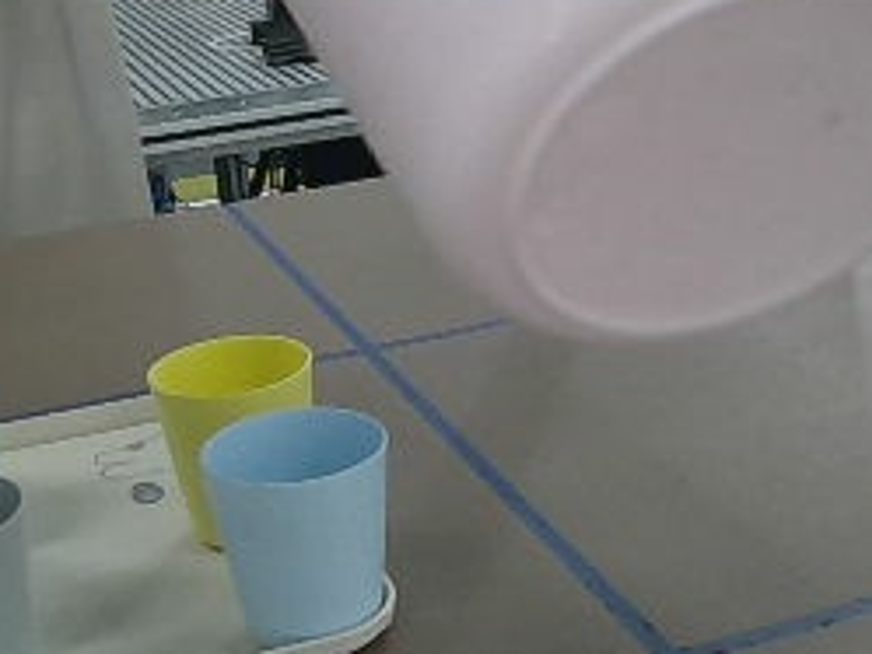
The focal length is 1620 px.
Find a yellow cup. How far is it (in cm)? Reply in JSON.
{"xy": [215, 379], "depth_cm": 78.0}
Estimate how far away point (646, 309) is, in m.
0.21
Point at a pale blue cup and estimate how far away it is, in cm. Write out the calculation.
Location: (292, 473)
Edges: (285, 411), (340, 629)
Size in the image = √((340 - 285)² + (629 - 411)²) = 225 px
Actual size ≈ 9.6 cm
Distance = focal length · actual size / size in the image = 1620 · 9.6 / 225 = 69.1 cm
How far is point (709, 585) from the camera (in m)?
0.70
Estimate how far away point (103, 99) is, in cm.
185.9
